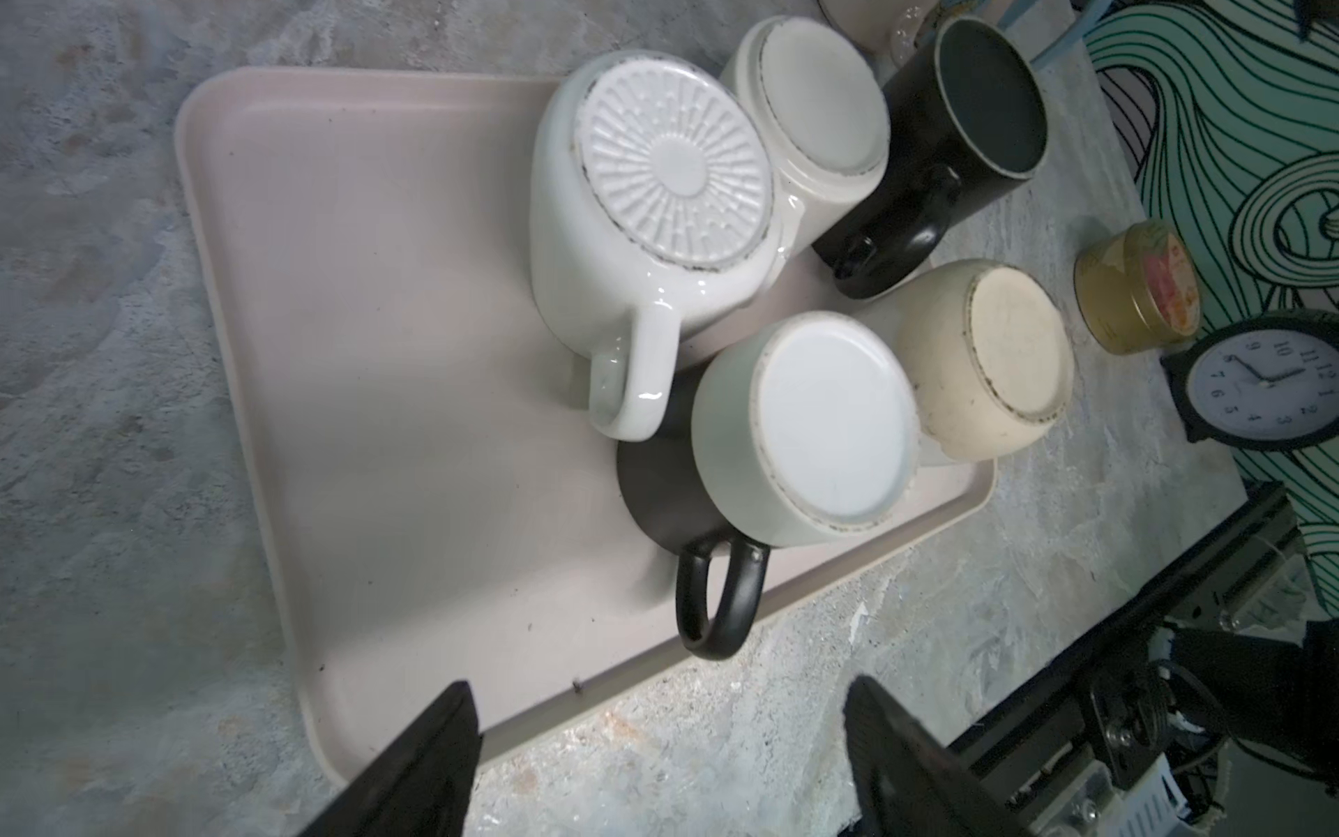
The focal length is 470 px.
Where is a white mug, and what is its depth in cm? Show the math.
Position in the image: (653, 231)
Edges: (655, 53), (655, 430)
Apparent span = 430 - 53 = 377 px
True span ≈ 12.1 cm
Depth = focal length * true span / apparent span = 470 * 12.1 / 377 = 15.1 cm
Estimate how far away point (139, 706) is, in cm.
15.3
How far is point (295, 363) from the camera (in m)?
0.182
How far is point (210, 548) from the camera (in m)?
0.166
